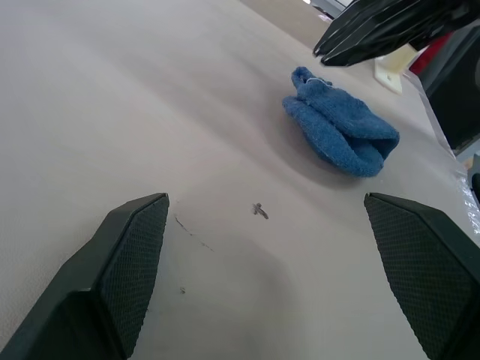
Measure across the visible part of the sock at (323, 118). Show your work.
True span: about 7.6 cm
Endpoints: (289, 96), (385, 158)
Span in pixels = sqrt((385 - 289)^2 + (158 - 96)^2) = 114 px
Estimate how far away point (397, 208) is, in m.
0.08
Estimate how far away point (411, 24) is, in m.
0.15
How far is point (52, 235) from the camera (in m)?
0.09
